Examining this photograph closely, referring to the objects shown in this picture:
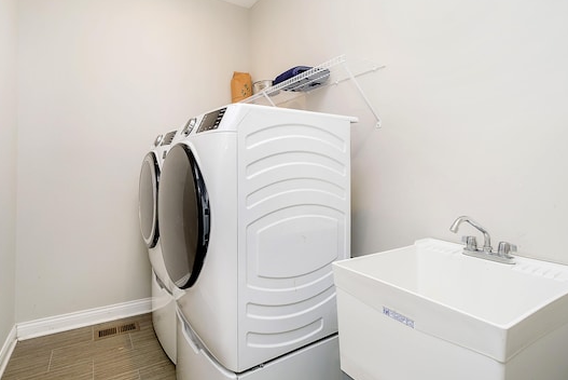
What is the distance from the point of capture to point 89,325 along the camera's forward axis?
89.3 inches

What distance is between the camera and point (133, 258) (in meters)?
2.45

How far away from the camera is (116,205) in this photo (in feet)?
7.76

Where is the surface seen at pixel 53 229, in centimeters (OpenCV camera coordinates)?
(-181, 31, 212)

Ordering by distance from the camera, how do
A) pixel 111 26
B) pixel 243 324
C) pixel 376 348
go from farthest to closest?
pixel 111 26 → pixel 243 324 → pixel 376 348

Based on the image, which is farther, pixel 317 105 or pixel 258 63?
pixel 258 63

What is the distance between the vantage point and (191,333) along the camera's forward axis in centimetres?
145

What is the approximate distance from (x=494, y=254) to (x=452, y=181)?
1.16 ft

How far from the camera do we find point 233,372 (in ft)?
3.82

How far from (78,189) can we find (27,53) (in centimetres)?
107

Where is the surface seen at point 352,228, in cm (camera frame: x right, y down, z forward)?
(45, 25, 196)

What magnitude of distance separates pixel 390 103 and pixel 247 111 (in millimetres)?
937

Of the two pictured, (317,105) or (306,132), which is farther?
(317,105)

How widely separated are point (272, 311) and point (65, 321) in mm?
2004

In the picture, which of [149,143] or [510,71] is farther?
[149,143]

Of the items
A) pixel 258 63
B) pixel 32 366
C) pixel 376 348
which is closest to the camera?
pixel 376 348

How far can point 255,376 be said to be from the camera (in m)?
1.20

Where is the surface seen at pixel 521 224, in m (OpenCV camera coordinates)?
(0.91, 0.13, 1.20)

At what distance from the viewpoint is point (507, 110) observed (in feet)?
3.98

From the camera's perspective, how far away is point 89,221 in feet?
7.41

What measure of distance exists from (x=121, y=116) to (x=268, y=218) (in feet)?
6.25

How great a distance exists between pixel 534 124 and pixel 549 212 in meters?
0.33

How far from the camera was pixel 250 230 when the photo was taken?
1.16 metres
